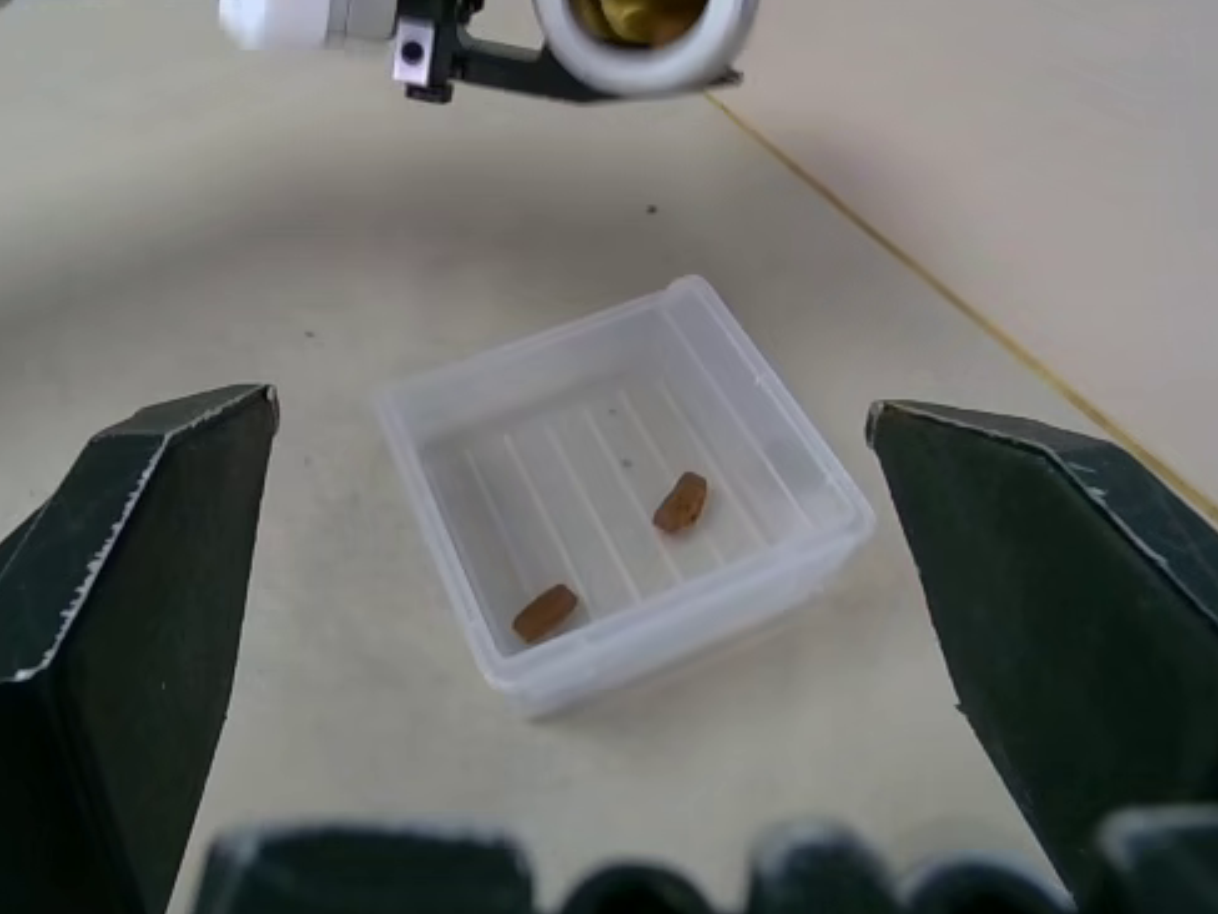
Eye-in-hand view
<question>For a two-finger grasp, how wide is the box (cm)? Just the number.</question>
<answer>11.0</answer>
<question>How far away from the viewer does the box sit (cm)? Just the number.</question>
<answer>29.5</answer>
